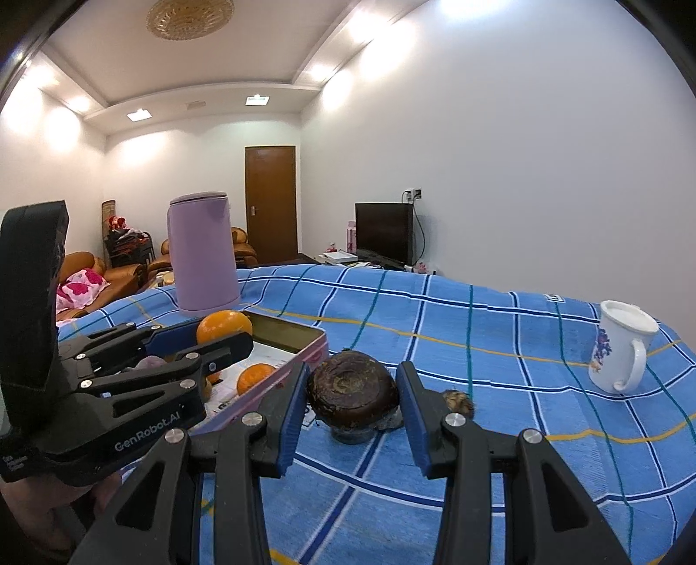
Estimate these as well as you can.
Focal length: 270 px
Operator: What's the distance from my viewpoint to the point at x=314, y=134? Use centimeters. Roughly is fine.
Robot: 343cm.
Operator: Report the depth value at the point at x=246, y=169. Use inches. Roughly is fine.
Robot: 149in.
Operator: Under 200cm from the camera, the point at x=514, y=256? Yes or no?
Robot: Yes.
